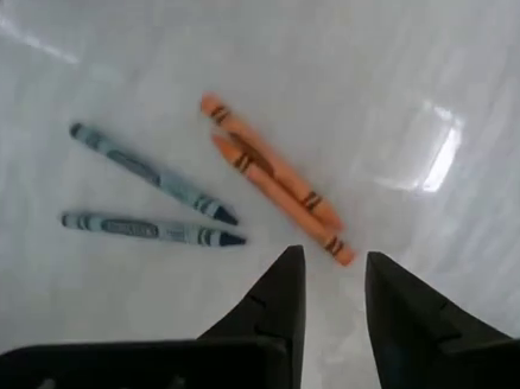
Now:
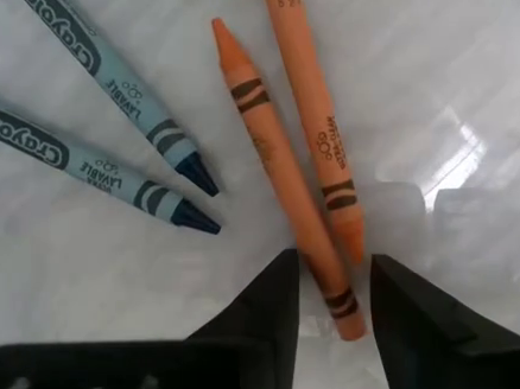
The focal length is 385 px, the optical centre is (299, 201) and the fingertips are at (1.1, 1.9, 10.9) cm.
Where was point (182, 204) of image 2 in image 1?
[222, 235]
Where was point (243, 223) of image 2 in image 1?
[257, 234]
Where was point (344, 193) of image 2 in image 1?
[314, 199]
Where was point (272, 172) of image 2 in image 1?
[270, 196]
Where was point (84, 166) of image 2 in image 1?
[167, 232]
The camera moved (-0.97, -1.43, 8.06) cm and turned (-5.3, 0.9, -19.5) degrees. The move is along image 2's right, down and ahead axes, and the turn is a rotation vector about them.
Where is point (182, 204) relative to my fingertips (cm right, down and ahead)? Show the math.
Match in image 1: (222, 235)
Lens distortion: small
Corrected for the turn = (222, 235) rotated by (5.3, -0.9, 19.5) degrees = (215, 171)
Disparity in x = 215 − 182 = 33 px
Pixels from centre = 215 − 299 = -84 px
Depth = (focal length × move right − pixels from centre × move ahead) ÷ disparity = (385 × (-0.97) − (-84) × 8.06) ÷ 33 = (-373.45 − (-677.04)) ÷ 33 = 303.59 ÷ 33 = 9.2 cm
Right of the camera = (x − centre x) × depth ÷ focal length = (182 − 299) × 9.2 ÷ 385 = -2.8 cm
Down from the camera = (y − centre y) × depth ÷ focal length = (204 − 201) × 9.2 ÷ 385 = 0.1 cm
Offset = (right, down, depth) − fingertips = (-2.8, 0.1, 9.2) − (1.1, 1.9, 10.9) = (-3.9, -1.8, -1.7) cm
Would closing now pinch that exact spot? no
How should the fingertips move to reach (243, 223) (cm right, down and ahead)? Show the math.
Match in image 1: (257, 234)
Lens distortion: small
Corrected for the turn = (257, 234) rotated by (5.3, -0.9, 19.5) degrees = (248, 182)
Disparity in y = 182 − 223 = -41 px
Pixels from centre = 182 − 201 = -19 px
Depth = (focal length × move down − pixels from centre × move ahead) ÷ disparity = (385 × (-1.43) − (-19) × 8.06) ÷ (-41) = (-550.55 − (-153.14)) ÷ (-41) = -397.41 ÷ (-41) = 9.7 cm
Right of the camera = (x − centre x) × depth ÷ focal length = (243 − 299) × 9.7 ÷ 385 = -1.4 cm
Down from the camera = (y − centre y) × depth ÷ focal length = (223 − 201) × 9.7 ÷ 385 = 0.6 cm
Offset = (right, down, depth) − fingertips = (-1.4, 0.6, 9.7) − (1.1, 1.9, 10.9) = (-2.5, -1.3, -1.2) cm
Would closing now pinch that exact spot? maybe
